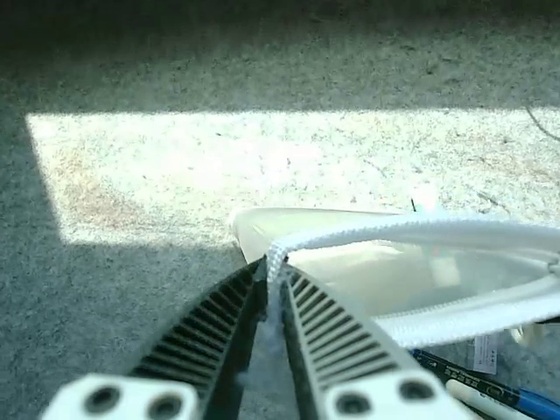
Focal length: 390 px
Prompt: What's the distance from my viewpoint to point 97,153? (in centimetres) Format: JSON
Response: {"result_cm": 38}

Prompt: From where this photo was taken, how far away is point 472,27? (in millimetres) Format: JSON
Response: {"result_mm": 411}

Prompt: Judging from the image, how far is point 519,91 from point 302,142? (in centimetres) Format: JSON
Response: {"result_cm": 22}

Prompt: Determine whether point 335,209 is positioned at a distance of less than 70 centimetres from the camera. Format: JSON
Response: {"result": true}

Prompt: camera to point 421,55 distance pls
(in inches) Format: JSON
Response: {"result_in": 16}

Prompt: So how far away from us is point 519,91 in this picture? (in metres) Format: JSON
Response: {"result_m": 0.38}

